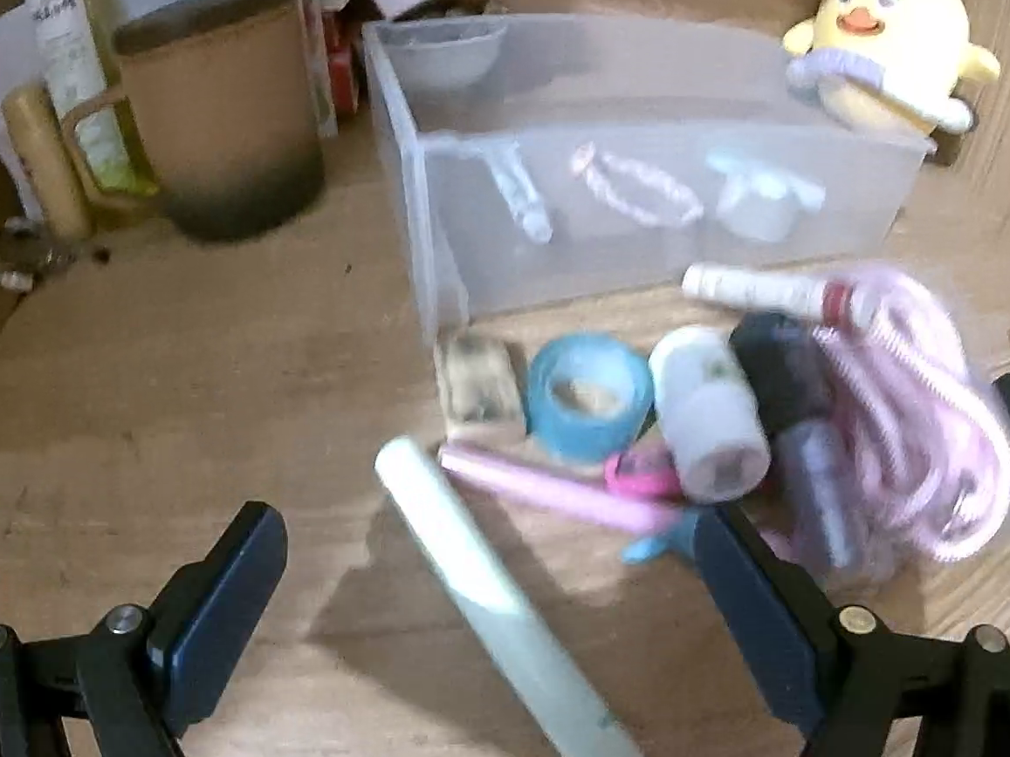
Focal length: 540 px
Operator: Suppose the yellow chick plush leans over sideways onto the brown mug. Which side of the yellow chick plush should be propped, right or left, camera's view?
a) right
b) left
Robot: b)
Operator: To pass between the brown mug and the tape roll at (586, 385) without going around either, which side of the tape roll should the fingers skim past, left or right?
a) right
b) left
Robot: b)
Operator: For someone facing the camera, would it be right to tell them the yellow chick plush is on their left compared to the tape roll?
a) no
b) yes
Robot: b)
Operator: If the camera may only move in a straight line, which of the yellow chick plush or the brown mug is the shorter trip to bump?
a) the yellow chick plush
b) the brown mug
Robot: b)
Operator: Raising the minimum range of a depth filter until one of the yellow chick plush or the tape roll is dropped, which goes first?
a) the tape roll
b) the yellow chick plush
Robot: a)
